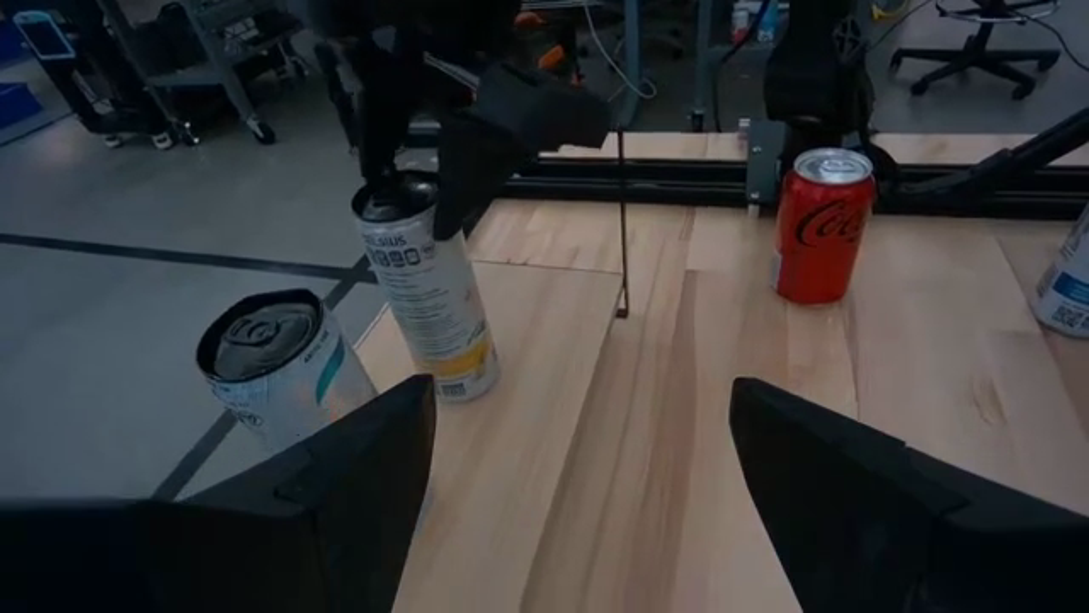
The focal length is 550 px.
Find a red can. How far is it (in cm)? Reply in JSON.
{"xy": [829, 188], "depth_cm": 40.4}
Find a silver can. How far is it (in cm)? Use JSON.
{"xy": [421, 264], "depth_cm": 30.2}
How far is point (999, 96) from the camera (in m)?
2.590
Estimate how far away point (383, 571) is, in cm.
7.9
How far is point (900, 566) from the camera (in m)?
0.065
